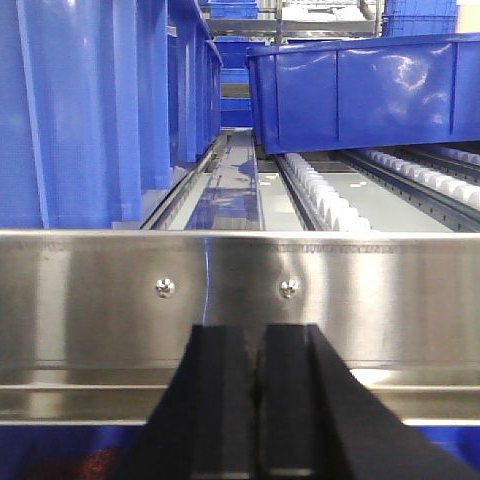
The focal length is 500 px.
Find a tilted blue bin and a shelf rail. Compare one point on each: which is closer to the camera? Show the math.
Tilted blue bin: pixel (393, 85), depth ~ 81.1 cm
Shelf rail: pixel (252, 290), depth ~ 23.0 cm
Comparison: 23.0 < 81.1
Answer: shelf rail
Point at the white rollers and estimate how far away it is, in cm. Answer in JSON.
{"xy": [331, 199], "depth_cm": 44.1}
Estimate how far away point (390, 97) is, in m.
0.816
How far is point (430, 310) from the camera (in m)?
0.235
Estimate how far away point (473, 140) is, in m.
0.831
